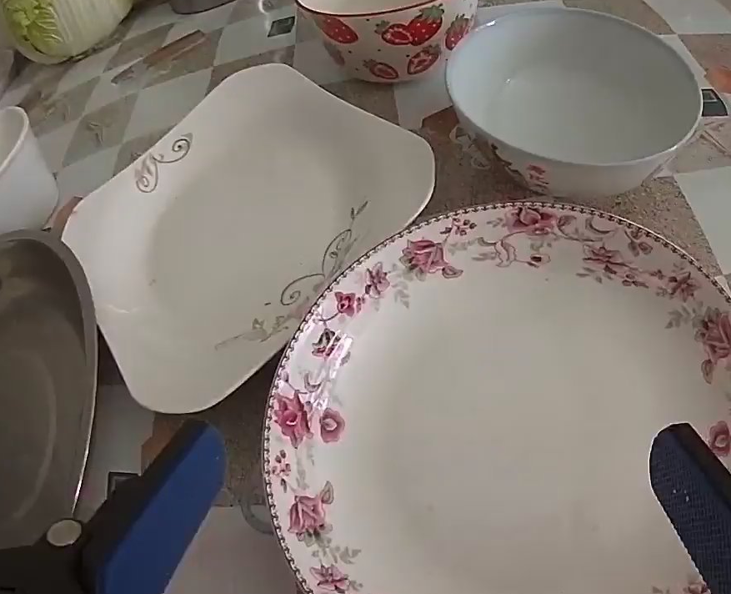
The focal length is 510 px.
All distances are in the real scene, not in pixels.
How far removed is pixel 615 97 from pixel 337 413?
0.636 ft

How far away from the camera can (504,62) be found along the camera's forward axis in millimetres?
223

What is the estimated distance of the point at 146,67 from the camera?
37.6 cm

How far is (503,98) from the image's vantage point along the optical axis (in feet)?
0.743

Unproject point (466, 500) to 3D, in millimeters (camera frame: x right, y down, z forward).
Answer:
(33, 71, 164)

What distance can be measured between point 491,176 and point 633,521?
166 mm

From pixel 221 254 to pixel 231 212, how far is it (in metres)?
0.026

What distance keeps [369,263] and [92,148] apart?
0.886ft

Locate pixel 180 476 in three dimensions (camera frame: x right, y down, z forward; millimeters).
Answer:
(-35, 33, 87)

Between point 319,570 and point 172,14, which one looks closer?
point 319,570

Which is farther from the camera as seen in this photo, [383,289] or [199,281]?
[199,281]

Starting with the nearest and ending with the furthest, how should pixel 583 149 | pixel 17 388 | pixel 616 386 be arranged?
1. pixel 616 386
2. pixel 583 149
3. pixel 17 388

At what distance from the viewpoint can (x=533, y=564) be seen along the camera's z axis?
0.485 feet

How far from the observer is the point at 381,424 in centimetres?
18.4

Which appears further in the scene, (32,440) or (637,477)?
(32,440)

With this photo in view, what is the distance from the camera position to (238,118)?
0.911 ft

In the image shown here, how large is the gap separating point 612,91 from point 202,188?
22.2cm

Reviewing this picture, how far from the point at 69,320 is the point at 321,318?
0.162 metres

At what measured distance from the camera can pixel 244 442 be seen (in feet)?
0.652

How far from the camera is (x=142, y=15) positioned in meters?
0.456

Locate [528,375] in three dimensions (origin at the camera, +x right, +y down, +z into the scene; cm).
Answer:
(6.0, 3.0, 18.1)

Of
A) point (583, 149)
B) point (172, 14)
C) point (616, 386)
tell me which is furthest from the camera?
point (172, 14)

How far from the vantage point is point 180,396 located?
184 millimetres
